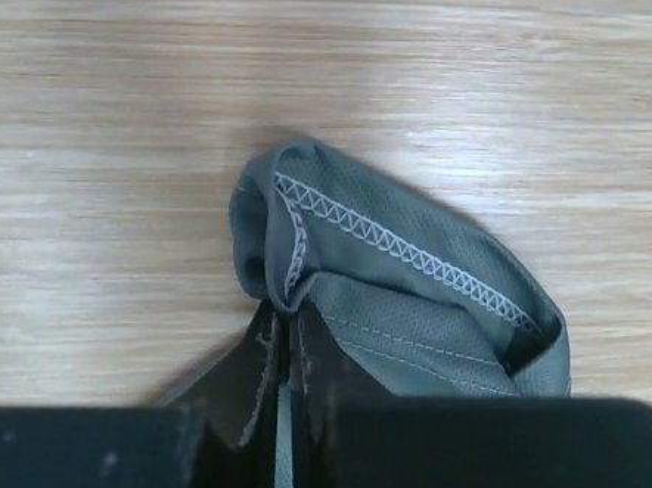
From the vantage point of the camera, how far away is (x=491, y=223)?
0.500 feet

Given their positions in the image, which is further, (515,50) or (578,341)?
(578,341)

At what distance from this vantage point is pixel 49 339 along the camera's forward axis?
14.7cm

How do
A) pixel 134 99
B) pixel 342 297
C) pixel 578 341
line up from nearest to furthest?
pixel 134 99 < pixel 342 297 < pixel 578 341

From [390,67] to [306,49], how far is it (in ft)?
0.065

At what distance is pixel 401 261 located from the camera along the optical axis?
14.7 centimetres

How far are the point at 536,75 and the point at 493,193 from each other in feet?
0.099

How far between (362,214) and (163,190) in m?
0.048

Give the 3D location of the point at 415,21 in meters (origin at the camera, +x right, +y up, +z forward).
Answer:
(0.020, 0.050, 0.129)

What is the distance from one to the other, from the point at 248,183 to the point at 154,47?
36mm

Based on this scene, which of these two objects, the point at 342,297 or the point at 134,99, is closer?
the point at 134,99

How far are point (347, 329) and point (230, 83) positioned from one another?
6.7 cm

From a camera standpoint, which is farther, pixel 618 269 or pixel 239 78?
pixel 618 269

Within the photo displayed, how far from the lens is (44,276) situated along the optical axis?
14.0 centimetres

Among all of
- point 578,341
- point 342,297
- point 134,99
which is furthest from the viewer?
point 578,341

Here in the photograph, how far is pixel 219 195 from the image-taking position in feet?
0.455

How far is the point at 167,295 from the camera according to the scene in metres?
0.147

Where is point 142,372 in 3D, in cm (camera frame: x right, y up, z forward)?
(-5.0, -3.5, 15.5)

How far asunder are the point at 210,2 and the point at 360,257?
6.8 centimetres

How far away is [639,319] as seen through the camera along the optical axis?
0.565 feet

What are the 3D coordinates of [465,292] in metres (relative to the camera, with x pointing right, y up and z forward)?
(0.036, -0.013, 0.153)

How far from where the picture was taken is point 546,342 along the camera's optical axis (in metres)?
0.162

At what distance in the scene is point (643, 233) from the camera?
0.161 meters
